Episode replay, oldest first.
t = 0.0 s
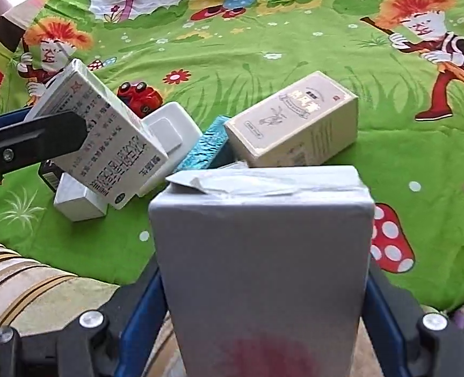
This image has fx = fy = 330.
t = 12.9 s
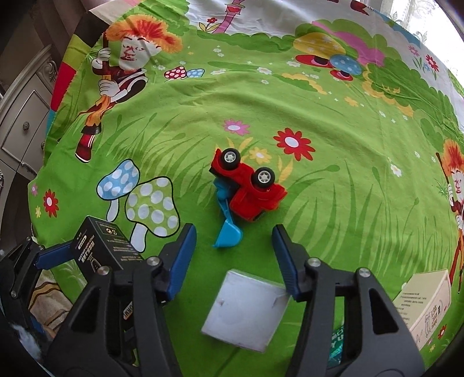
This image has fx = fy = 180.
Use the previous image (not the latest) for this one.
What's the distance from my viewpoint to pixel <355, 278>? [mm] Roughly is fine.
91
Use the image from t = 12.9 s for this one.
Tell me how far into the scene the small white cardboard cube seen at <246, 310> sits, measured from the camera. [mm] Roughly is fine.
78
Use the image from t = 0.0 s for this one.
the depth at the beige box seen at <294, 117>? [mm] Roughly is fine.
238
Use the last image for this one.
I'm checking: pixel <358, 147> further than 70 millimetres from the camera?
Yes.
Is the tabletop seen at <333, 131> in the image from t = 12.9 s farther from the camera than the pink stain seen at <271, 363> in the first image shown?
Yes.
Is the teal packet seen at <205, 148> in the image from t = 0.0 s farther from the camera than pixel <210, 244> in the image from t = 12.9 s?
Yes.
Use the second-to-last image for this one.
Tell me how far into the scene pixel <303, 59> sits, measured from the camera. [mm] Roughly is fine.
362
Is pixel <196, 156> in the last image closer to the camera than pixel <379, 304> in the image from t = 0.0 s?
No.
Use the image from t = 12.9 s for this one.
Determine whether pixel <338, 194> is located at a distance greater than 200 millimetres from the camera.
No.
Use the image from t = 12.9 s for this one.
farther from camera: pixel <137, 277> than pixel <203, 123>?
No.
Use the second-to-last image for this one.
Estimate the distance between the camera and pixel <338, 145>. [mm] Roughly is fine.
263
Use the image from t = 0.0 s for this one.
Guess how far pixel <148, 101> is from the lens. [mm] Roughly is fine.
354
